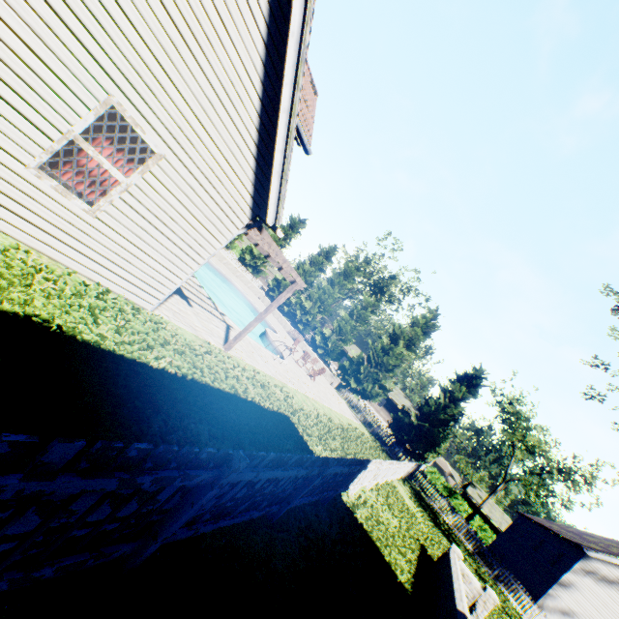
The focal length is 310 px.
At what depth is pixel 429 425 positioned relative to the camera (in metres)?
29.6

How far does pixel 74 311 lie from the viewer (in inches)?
179

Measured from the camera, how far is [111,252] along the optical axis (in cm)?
562

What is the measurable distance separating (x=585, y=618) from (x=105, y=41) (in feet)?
111

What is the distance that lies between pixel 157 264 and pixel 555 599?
30.7 metres

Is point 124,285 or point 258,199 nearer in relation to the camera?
point 124,285

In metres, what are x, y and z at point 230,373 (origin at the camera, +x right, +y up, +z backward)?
(-2.00, -1.63, -7.85)

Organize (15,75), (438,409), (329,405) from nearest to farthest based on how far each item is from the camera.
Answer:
(15,75), (329,405), (438,409)

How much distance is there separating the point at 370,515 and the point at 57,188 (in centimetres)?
1058

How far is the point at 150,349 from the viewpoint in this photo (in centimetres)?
530

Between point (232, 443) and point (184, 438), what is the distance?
4.55 feet

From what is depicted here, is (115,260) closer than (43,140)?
No

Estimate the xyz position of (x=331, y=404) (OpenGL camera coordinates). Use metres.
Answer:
(1.41, -6.15, -19.98)

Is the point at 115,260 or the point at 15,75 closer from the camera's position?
the point at 15,75

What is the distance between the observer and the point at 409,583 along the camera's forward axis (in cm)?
753

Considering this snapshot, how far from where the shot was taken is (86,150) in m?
4.56

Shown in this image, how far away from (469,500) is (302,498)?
55.3 m

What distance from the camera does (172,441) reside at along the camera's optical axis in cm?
398

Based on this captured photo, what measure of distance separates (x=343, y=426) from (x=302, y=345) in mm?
16310

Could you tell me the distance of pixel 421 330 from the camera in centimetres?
3256

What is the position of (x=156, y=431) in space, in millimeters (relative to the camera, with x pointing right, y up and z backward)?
(-1945, -1553, -3928)

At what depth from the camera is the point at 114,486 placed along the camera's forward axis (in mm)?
1745

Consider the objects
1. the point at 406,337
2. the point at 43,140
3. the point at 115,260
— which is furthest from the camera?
the point at 406,337
